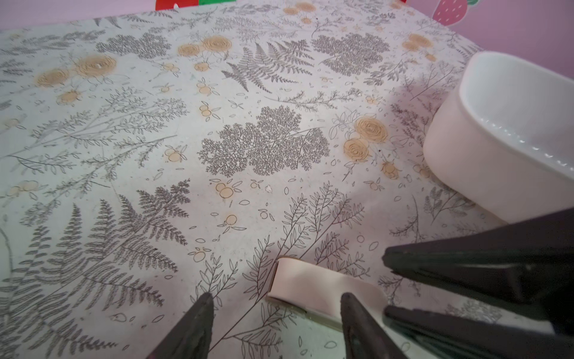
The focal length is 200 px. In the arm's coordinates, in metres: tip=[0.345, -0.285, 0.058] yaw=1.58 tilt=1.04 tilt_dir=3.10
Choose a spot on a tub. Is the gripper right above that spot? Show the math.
Tub: at (484, 161)
Going straight down, the gripper lands at: (270, 311)
Gap right in the picture: about 0.171 m
Gap up in the picture: about 0.096 m
Picture right, in the arm's axes = (cos(yaw), sin(yaw)) = (cos(1.58), sin(1.58)) = (-0.009, 1.000)
Picture up, in the arm's axes = (-sin(yaw), cos(yaw)) = (-1.000, -0.009)
Move = gap right * picture right + gap up * picture up = 0.171 * (-0.009, 1.000) + 0.096 * (-1.000, -0.009) = (-0.098, 0.170) m
New position = tip + move = (0.345, -0.285) + (-0.098, 0.170) = (0.247, -0.115) m
Length of the move = sqrt((-0.098)^2 + 0.170^2) = 0.196 m
Lined up (within 0.02 m)? 0.196 >= 0.02, so no
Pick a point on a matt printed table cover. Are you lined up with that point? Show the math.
Matt printed table cover: at (155, 140)
Going straight down, the gripper lands at: (270, 311)
Gap right in the picture: about -0.113 m
Gap up in the picture: about 0.134 m
Picture right, in the arm's axes = (cos(yaw), sin(yaw)) = (cos(1.58), sin(1.58)) = (-0.009, 1.000)
Picture up, in the arm's axes = (-sin(yaw), cos(yaw)) = (-1.000, -0.009)
Move = gap right * picture right + gap up * picture up = -0.113 * (-0.009, 1.000) + 0.134 * (-1.000, -0.009) = (-0.133, -0.114) m
New position = tip + move = (0.345, -0.285) + (-0.133, -0.114) = (0.212, -0.399) m
Length of the move = sqrt((-0.133)^2 + (-0.114)^2) = 0.175 m
Lined up (within 0.02 m)? 0.175 >= 0.02, so no
